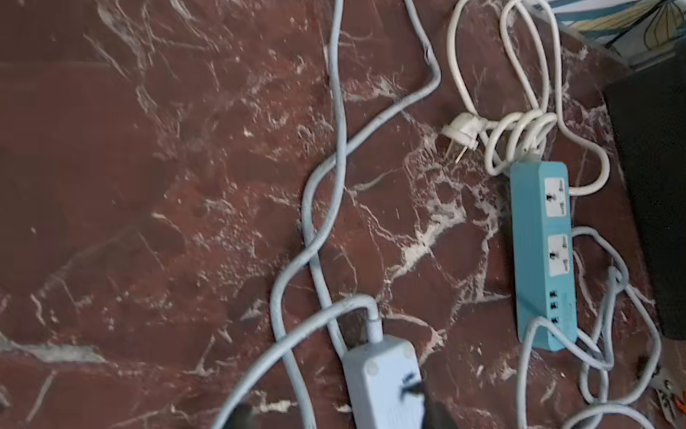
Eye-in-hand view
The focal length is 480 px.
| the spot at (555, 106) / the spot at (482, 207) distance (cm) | 21 |
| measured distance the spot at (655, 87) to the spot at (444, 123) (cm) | 36 |
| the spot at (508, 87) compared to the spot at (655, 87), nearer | spot at (508, 87) |
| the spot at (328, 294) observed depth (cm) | 35 |
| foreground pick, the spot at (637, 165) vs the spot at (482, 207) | spot at (482, 207) |
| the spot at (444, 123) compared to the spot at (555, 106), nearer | spot at (444, 123) |
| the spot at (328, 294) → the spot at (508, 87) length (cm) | 34 |
